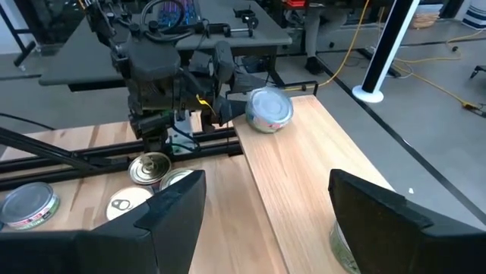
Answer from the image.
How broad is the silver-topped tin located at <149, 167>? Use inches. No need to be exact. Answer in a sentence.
The silver-topped tin located at <149, 167> measures 3 inches across.

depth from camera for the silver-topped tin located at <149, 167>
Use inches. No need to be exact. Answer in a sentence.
The camera sees the silver-topped tin located at <149, 167> at a depth of 20 inches.

